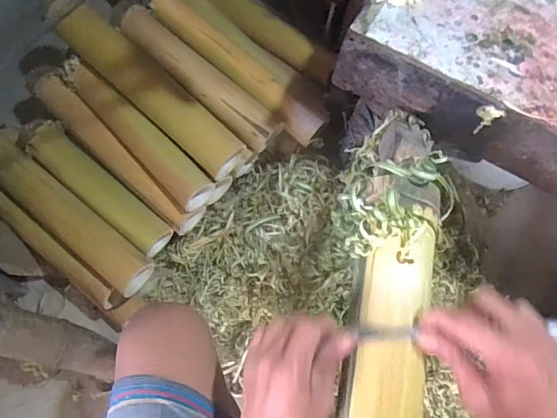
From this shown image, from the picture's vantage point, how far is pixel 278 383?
35.5 cm

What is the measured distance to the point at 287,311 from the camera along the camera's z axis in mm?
765

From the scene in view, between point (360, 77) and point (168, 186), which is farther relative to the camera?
point (168, 186)

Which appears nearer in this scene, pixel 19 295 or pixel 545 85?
pixel 545 85

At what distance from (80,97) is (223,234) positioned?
0.379 metres

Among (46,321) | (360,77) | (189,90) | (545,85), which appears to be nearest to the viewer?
(545,85)

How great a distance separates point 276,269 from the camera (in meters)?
0.774

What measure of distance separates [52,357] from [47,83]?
510mm

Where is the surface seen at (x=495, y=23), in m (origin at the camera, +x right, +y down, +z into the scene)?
(0.245, -0.211, 0.506)

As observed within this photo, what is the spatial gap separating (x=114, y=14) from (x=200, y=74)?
0.650ft

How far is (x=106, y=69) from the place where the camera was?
0.760 metres

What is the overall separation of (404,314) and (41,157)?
0.691 meters

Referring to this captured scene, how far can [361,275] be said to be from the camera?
42.2 cm

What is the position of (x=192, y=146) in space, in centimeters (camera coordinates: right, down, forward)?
(-15.4, -11.1, 76.3)

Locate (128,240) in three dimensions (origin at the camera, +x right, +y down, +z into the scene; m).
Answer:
(-0.266, 0.056, 0.748)

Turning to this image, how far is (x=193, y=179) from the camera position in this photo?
0.770m

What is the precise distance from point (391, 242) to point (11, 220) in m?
0.717

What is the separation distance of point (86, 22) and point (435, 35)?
567 mm

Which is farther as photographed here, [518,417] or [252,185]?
[252,185]

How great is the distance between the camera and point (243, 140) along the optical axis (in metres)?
0.770

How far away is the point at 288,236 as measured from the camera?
2.522ft

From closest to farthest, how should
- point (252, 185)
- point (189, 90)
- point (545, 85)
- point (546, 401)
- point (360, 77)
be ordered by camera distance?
point (546, 401) → point (545, 85) → point (360, 77) → point (189, 90) → point (252, 185)

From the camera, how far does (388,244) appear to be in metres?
0.413
